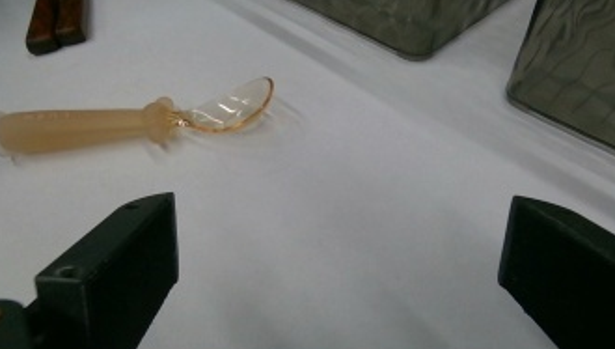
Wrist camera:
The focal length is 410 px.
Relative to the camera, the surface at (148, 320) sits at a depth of 7.7 cm.
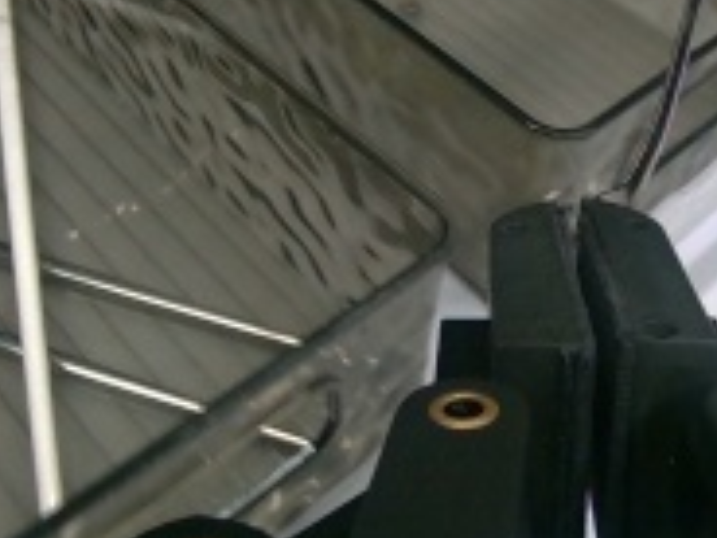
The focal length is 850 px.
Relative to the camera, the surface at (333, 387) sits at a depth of 17.4 cm.
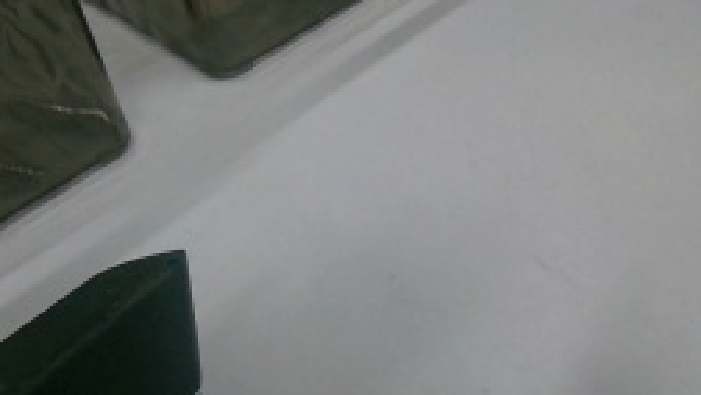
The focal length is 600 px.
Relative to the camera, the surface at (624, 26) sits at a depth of 24.1 cm.
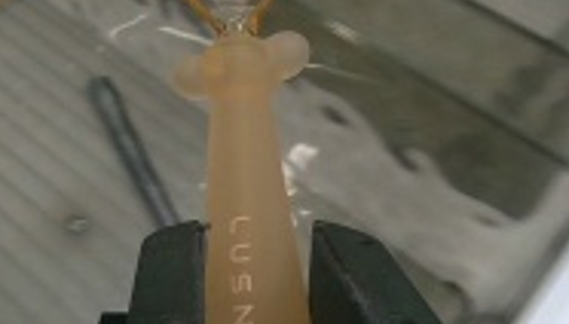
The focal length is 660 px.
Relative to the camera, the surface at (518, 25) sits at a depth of 34.1 cm.
